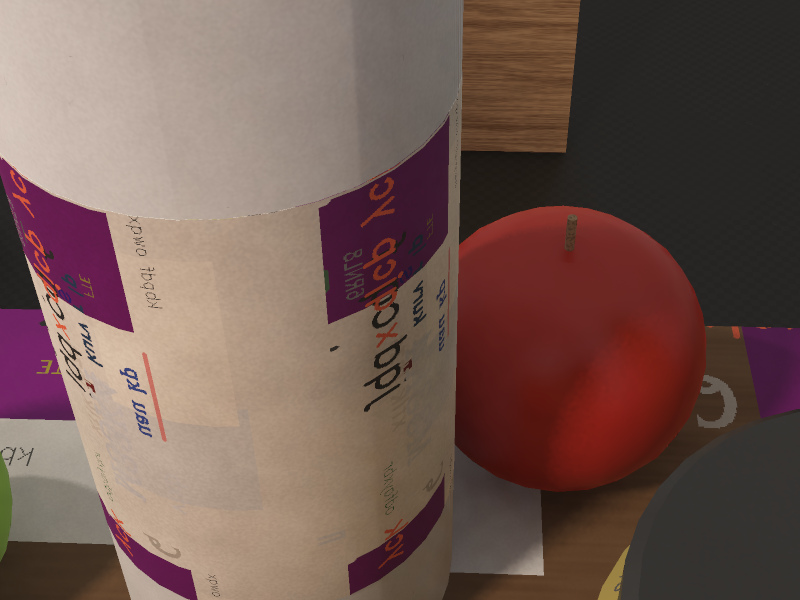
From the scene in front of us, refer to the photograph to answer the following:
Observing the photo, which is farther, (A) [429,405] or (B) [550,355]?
(B) [550,355]

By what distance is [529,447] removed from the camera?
1.014 ft

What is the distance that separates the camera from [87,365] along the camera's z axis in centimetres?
23.4

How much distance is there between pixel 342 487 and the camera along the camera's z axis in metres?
0.251

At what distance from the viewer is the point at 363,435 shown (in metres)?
0.244

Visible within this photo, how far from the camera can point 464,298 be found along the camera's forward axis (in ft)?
1.031

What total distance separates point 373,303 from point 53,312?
62 mm

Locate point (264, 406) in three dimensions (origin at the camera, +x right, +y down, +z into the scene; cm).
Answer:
(-2.5, 2.0, 22.7)

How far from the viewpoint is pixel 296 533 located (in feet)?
0.840

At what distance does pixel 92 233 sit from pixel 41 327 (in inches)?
8.19

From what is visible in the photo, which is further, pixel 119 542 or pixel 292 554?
pixel 119 542

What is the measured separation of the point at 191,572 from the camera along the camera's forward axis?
26.9 cm

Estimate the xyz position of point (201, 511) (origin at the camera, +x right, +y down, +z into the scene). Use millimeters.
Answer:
(-41, 43, 251)

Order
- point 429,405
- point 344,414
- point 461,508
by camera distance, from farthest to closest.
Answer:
point 461,508, point 429,405, point 344,414

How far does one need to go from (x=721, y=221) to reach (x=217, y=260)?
1499 millimetres

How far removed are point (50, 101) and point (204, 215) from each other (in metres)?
0.029

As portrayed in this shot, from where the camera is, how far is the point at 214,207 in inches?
7.64

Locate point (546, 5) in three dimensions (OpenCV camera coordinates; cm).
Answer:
(18.9, -37.9, 157.5)

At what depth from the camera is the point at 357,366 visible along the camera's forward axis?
22.9cm

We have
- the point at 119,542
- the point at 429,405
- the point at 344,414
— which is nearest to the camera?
the point at 344,414

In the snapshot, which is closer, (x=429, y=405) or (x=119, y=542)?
(x=429, y=405)

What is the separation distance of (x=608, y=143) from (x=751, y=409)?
142.3 centimetres
